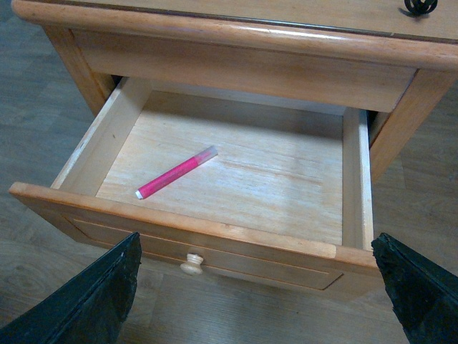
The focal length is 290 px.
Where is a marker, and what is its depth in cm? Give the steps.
Pixel: (177, 173)
Edges: (136, 196), (215, 149)
Apparent size = √((215 - 136)² + (196 - 149)²) = 92 px
Real size ≈ 12.9 cm
Depth = focal length × real size / apparent size = 290 × 12.9 / 92 = 40.7 cm
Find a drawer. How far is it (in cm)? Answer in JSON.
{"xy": [215, 231], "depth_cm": 25.1}
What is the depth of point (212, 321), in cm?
56.6
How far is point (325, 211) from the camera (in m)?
0.375
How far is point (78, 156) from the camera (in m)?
0.337
